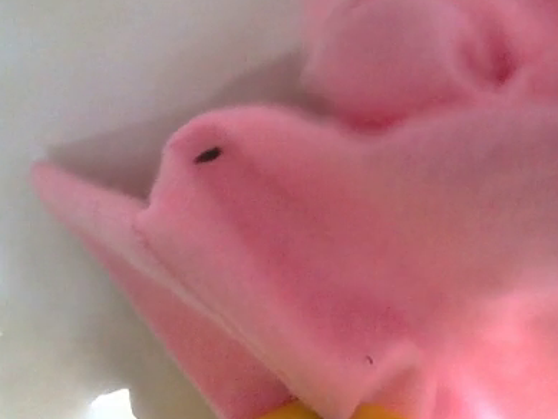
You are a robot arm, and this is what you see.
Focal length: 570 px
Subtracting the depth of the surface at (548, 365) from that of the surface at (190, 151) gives -2.2 centimeters.
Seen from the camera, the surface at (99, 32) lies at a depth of 7.0 centimeters.
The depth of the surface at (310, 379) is 8.3 centimeters.
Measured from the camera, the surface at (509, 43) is 7.9 centimeters away.
